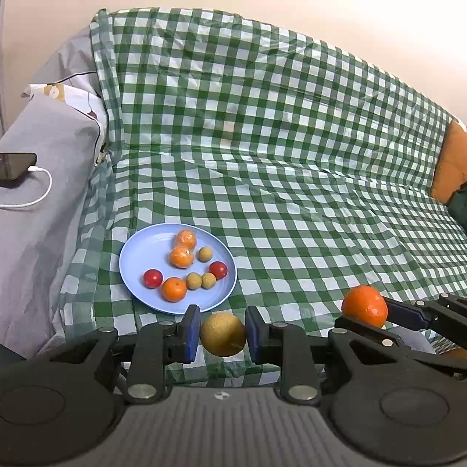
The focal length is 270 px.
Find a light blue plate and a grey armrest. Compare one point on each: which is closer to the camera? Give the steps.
Light blue plate: pixel (143, 254), depth ≈ 46.6 cm
Grey armrest: pixel (11, 235), depth ≈ 26.1 cm
Compare the depths: 26.1 < 46.6
Answer: grey armrest
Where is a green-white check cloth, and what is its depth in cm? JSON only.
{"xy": [305, 206], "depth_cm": 70.6}
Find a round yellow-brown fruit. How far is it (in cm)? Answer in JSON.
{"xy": [223, 335], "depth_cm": 12.4}
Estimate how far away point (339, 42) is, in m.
0.723
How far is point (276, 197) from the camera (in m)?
0.700
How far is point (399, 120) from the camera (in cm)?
84.6
